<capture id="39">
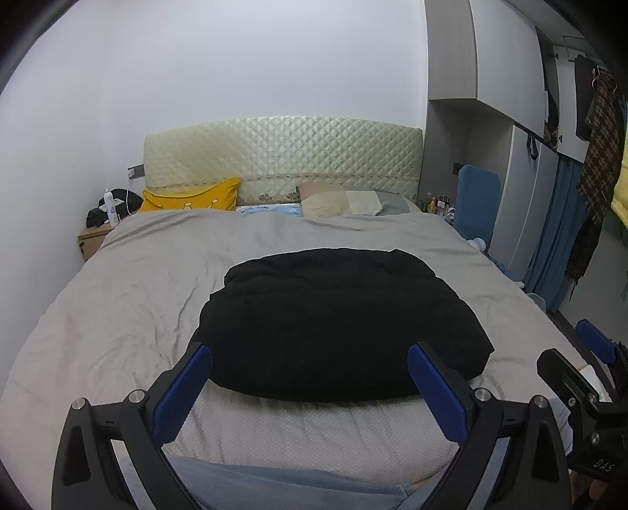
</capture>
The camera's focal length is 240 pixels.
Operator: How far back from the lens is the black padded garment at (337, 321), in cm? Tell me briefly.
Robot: Depth: 34.1cm.
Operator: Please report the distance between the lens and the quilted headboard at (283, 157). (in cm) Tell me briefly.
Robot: About 125.6cm from the camera.
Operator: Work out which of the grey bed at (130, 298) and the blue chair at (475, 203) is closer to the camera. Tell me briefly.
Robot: The grey bed is nearer the lens.
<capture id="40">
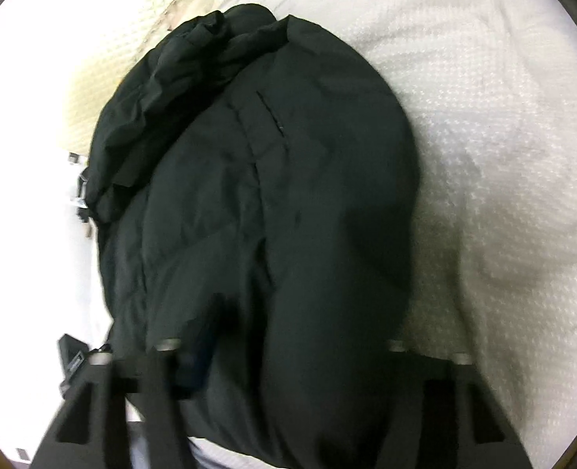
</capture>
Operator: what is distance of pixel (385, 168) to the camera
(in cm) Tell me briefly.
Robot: About 11.3cm.
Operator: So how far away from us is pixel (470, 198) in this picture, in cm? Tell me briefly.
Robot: 10.3cm or so.
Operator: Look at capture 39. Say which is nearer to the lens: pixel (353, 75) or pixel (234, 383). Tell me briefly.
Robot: pixel (234, 383)
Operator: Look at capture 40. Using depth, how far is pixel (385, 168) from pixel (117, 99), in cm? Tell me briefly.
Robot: My estimate is 34.1cm.
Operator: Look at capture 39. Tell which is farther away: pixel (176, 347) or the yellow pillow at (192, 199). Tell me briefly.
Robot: The yellow pillow at (192, 199) is further.
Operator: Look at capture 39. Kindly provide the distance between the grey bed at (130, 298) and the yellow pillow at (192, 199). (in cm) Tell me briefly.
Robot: Around 74.5cm.
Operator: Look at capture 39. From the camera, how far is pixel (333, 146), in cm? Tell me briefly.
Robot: 124.4cm.
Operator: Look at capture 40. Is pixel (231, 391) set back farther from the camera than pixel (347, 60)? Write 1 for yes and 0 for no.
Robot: 0
